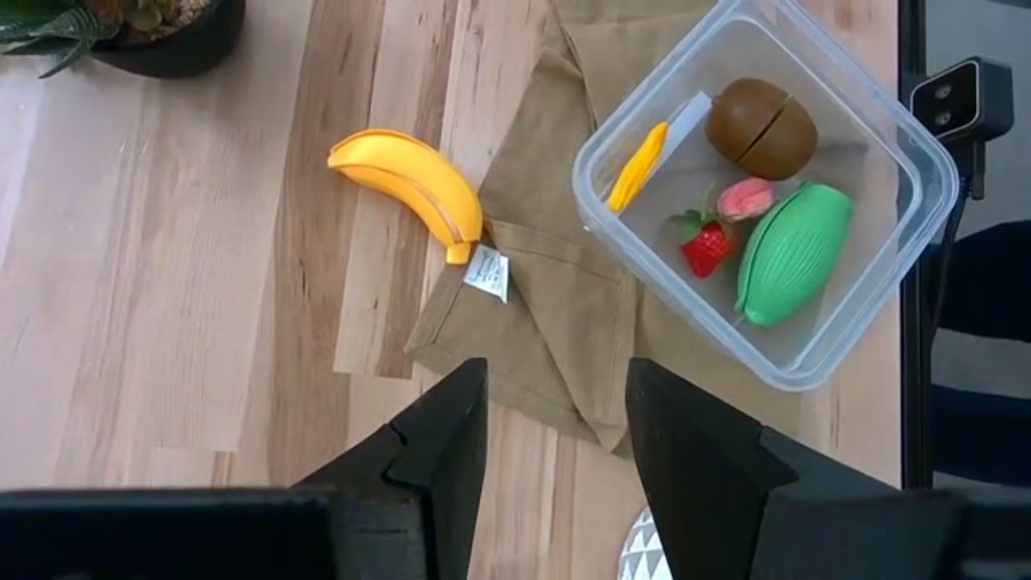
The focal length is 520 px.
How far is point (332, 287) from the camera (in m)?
0.301
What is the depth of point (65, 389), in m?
0.275
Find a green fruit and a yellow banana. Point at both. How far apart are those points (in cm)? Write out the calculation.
Green fruit: pixel (796, 242), depth ~ 29.8 cm
Yellow banana: pixel (380, 158), depth ~ 28.5 cm
Difference across the image ~ 23.9 cm
Depth difference = 29.8 - 28.5 = 1.3 cm
Total distance = sqrt(difference across the image**2 + depth difference**2) = sqrt(23.9**2 + 1.3**2) = 23.9 cm
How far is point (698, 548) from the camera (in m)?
0.075
